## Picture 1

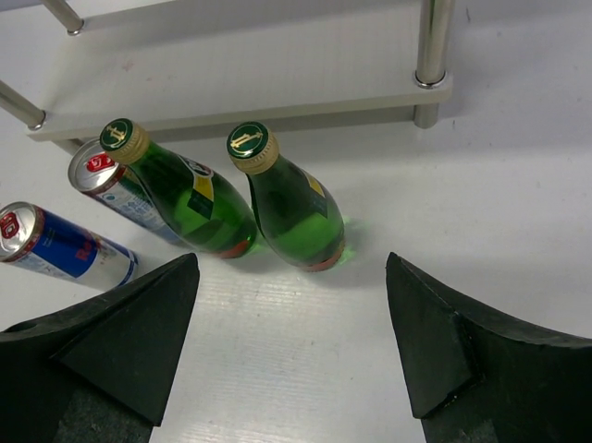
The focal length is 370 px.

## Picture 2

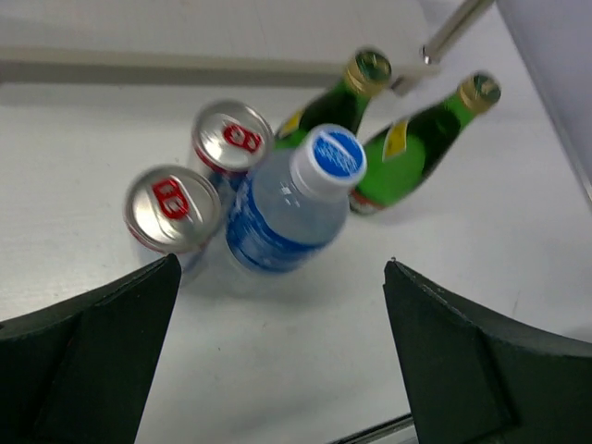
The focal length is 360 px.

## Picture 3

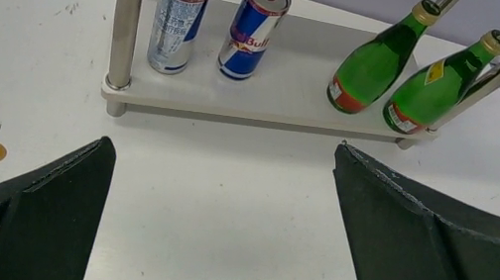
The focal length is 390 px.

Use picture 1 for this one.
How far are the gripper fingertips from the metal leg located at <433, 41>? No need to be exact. I estimate 24 cm.
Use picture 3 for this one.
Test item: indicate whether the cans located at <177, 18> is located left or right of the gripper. Going by the photo, left.
